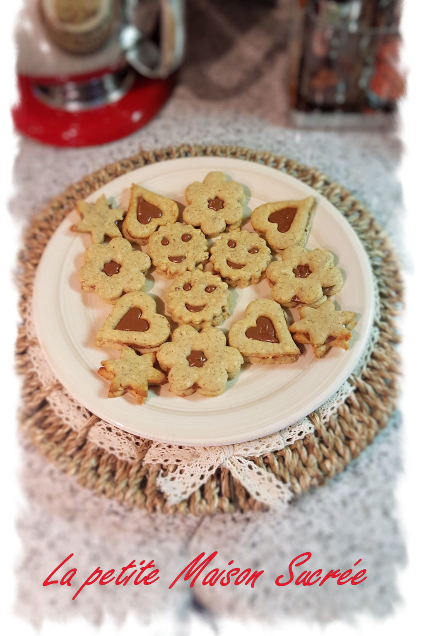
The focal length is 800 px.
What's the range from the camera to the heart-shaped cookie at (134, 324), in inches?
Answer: 25.9 in
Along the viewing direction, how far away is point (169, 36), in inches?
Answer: 30.9 in
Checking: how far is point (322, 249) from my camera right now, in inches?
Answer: 27.2 in
